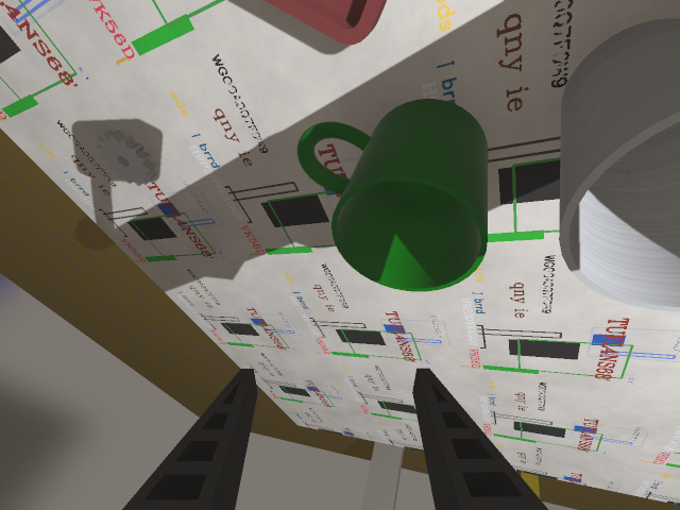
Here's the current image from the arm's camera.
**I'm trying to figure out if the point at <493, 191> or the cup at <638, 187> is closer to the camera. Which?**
cup at <638, 187>

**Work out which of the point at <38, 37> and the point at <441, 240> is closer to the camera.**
point at <441, 240>

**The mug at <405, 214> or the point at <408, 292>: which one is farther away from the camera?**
point at <408, 292>

